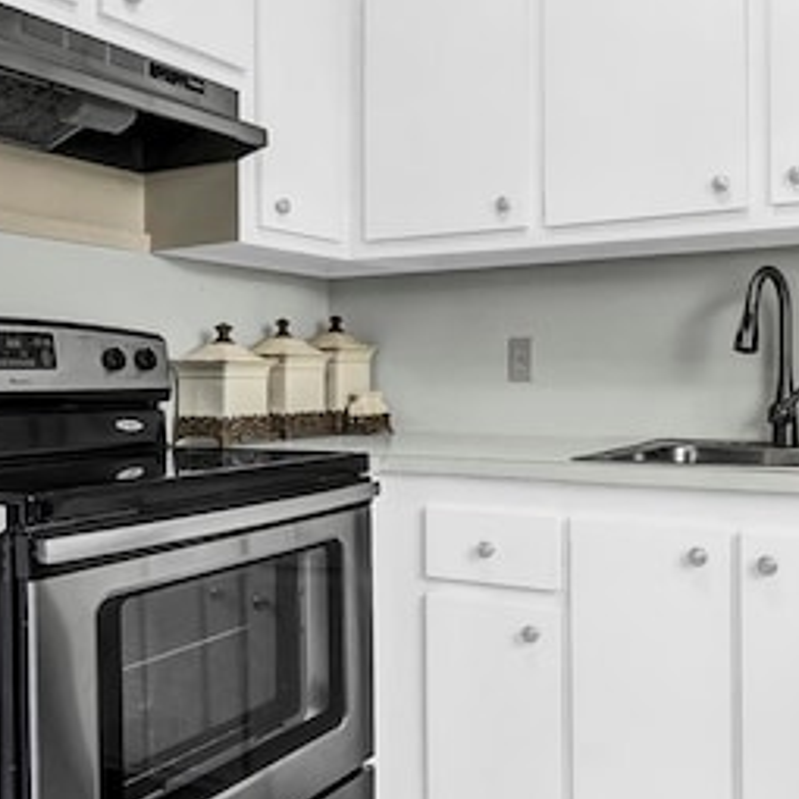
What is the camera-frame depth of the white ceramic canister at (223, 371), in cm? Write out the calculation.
Edges: (224, 322), (224, 420)
Physical size parallel to the image plane ≈ 24.1 cm
Size in pixels = 420 - 322 = 98 px
Focal length ≈ 970 px
Depth = focal length · physical size / size in pixels = 970 · 24.1 / 98 = 238.5 cm
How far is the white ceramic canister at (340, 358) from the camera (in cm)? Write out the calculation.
Edges: (331, 315), (350, 412)
Physical size parallel to the image plane ≈ 27.7 cm
Size in pixels = √((350 - 331)² + (412 - 315)²) = 99 px
Depth = focal length · physical size / size in pixels = 970 · 27.7 / 99 = 271.4 cm
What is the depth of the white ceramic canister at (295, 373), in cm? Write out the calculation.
Edges: (281, 317), (306, 415)
Physical size parallel to the image plane ≈ 26.6 cm
Size in pixels = √((306 - 281)² + (415 - 317)²) = 101 px
Depth = focal length · physical size / size in pixels = 970 · 26.6 / 101 = 255.5 cm
